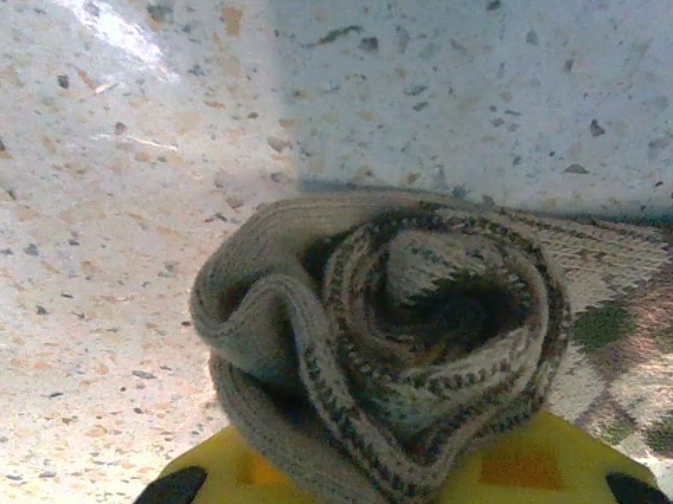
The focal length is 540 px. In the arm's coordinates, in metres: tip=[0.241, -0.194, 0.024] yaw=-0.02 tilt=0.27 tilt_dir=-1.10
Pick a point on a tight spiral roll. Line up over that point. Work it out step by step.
Tight spiral roll: at (409, 324)
Going straight down, the gripper lands at: (392, 327)
Error right in the image ≈ 0.002 m
Error up in the image ≈ 0.021 m
Image right, in the arm's axes = (cos(yaw), sin(yaw)) = (cos(-0.02), sin(-0.02)) = (1.000, -0.020)
Image up, in the arm's axes = (-sin(yaw), cos(yaw)) = (0.020, 1.000)
Move = error right × image right + error up × image up = 0.002 × (1.000, -0.020) + 0.021 × (0.020, 1.000) = (0.002, 0.021) m
New position = tip + move = (0.241, -0.194) + (0.002, 0.021) = (0.243, -0.173) m
Length of the move = √(0.002² + 0.021²) = 0.021 m
Lined up before the move (within 0.02 m)? 0.021 ≥ 0.02, so no
